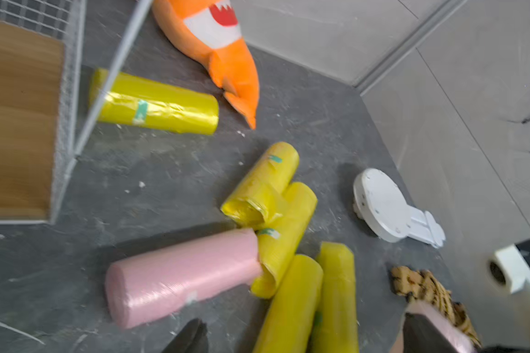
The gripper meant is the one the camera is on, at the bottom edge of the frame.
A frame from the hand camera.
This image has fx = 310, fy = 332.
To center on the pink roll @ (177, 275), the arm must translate left.
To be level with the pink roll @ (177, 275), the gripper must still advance 12.8 centimetres.
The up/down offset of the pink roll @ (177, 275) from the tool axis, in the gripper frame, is 10.7 centimetres down.
